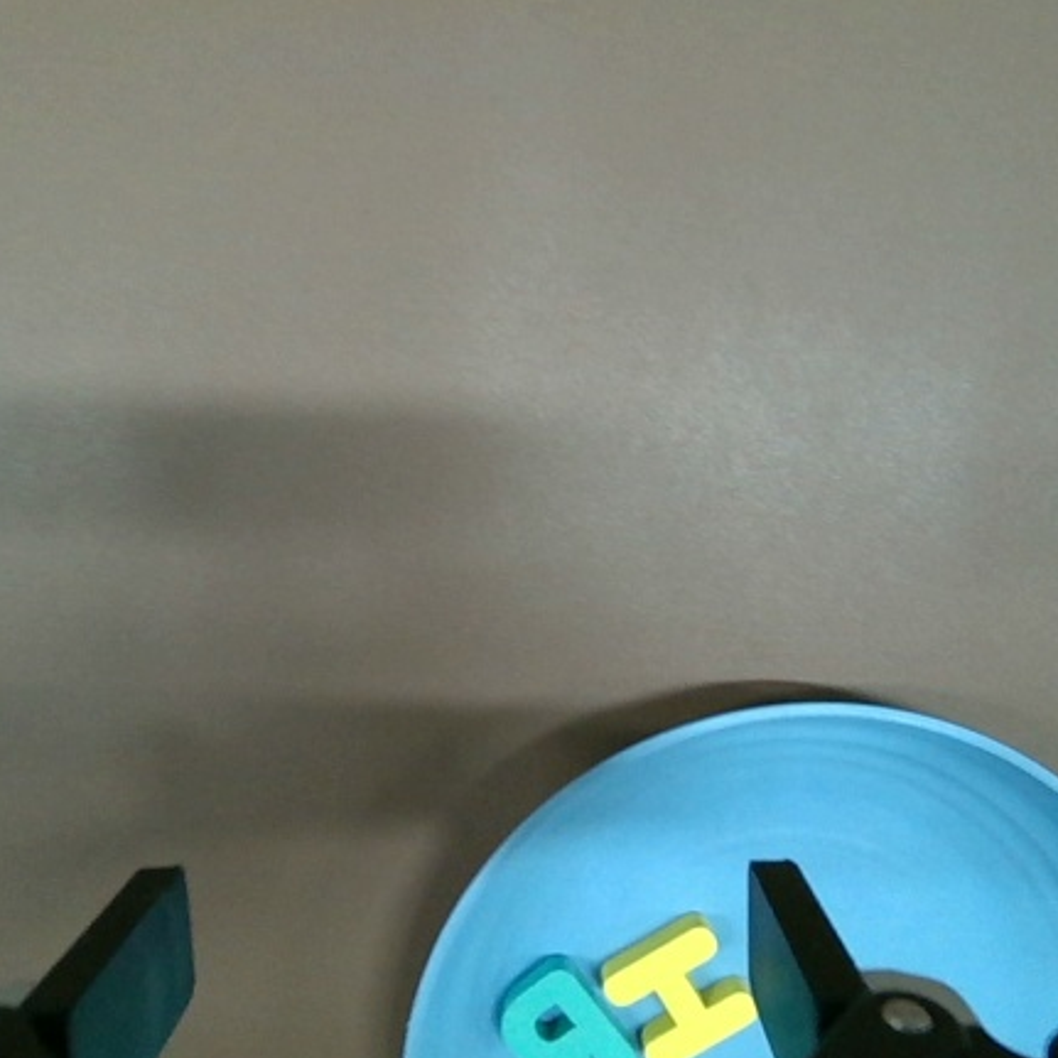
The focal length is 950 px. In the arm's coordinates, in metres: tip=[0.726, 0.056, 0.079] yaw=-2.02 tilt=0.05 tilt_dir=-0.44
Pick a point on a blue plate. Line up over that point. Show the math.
Blue plate: at (956, 862)
Where the gripper would land: (488, 740)
Error right in the picture ≈ 0.120 m
Error up in the picture ≈ -0.033 m
Picture right, in the arm's axes = (cos(yaw), sin(yaw)) = (cos(-2.02), sin(-2.02)) = (-0.434, -0.901)
Picture up, in the arm's axes = (-sin(yaw), cos(yaw)) = (0.901, -0.434)
Move = error right * picture right + error up * picture up = 0.120 * (-0.434, -0.901) + (-0.033) * (0.901, -0.434) = (-0.082, -0.094) m
Target = tip + move = (0.726, 0.056) + (-0.082, -0.094) = (0.644, -0.038) m
Distance to move = sqrt((-0.082)^2 + (-0.094)^2) = 0.125 m
Lined up already (within 0.02 m)? 0.125 >= 0.02, so no
